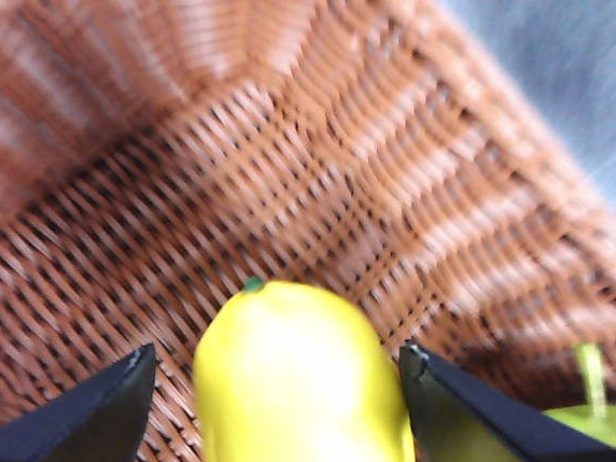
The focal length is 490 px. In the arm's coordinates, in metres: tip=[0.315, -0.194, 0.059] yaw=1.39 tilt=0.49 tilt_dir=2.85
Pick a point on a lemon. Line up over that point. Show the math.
Lemon: pixel (298, 420)
Where the gripper would land: (279, 357)
Error right in the picture ≈ 0.003 m
Error up in the picture ≈ -0.013 m
Picture right, in the arm's axes = (cos(yaw), sin(yaw)) = (cos(1.39), sin(1.39)) = (0.180, 0.984)
Picture up, in the arm's axes = (-sin(yaw), cos(yaw)) = (-0.984, 0.180)
Move = error right · picture right + error up · picture up = 0.003 · (0.180, 0.984) + (-0.013) · (-0.984, 0.180) = (0.013, 0.001) m
Target = tip + move = (0.315, -0.194) + (0.013, 0.001) = (0.328, -0.193) m
Distance to move = √(0.013² + 0.001²) = 0.013 m
Lined up before the move (within 0.02 m)? 0.013 < 0.02, so yes
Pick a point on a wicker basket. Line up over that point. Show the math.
Wicker basket: pixel (379, 183)
Where the gripper would land: (279, 357)
Error right in the picture ≈ 0.037 m
Error up in the picture ≈ 0.058 m
Picture right, in the arm's axes = (cos(yaw), sin(yaw)) = (cos(1.39), sin(1.39)) = (0.180, 0.984)
Picture up, in the arm's axes = (-sin(yaw), cos(yaw)) = (-0.984, 0.180)
Move = error right · picture right + error up · picture up = 0.037 · (0.180, 0.984) + 0.058 · (-0.984, 0.180) = (-0.050, 0.047) m
Target = tip + move = (0.315, -0.194) + (-0.050, 0.047) = (0.265, -0.147) m
Distance to move = √((-0.050)² + 0.047²) = 0.069 m
Lined up before the move (within 0.02 m)? 0.069 ≥ 0.02, so no
